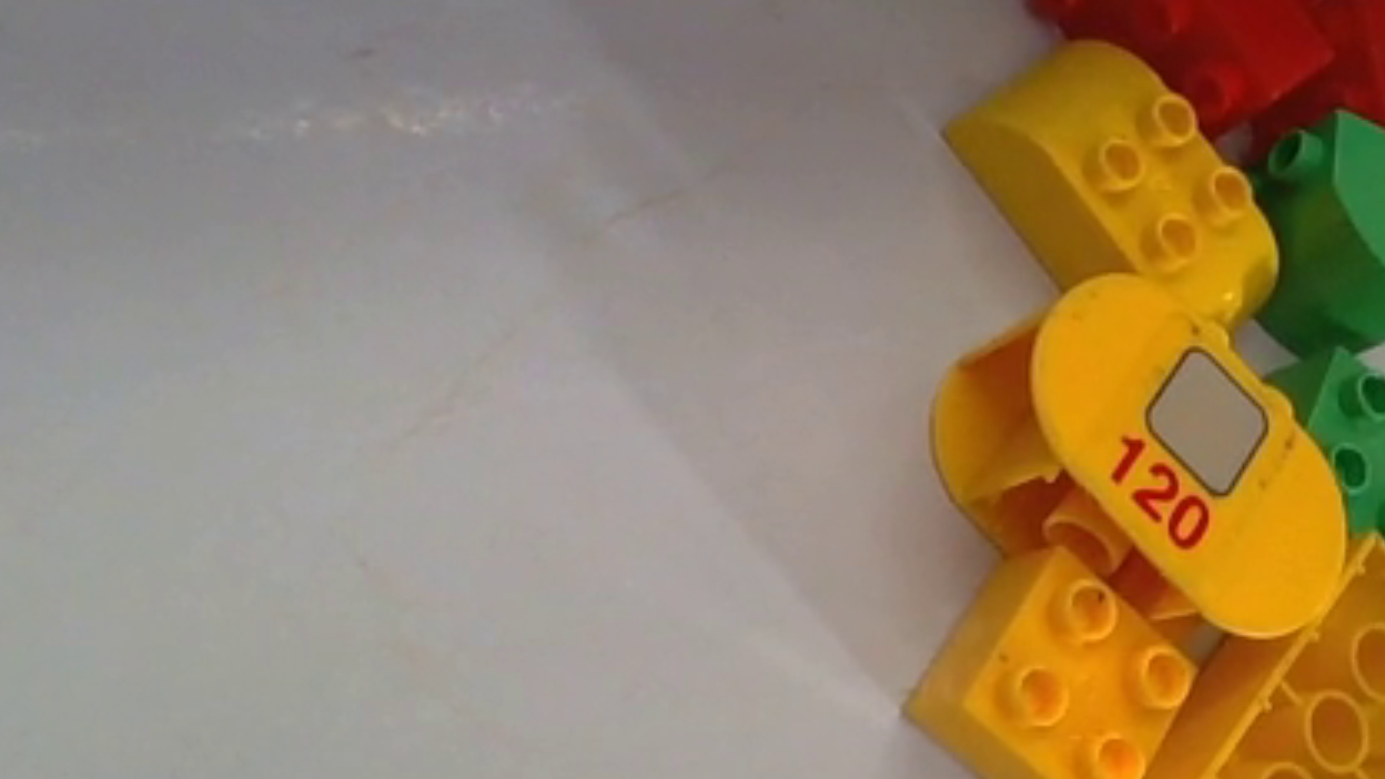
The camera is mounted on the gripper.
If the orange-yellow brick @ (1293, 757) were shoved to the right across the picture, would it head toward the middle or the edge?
The edge

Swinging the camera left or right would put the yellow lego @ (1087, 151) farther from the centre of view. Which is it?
Left

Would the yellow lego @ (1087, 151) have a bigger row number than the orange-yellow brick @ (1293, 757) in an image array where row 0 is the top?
No

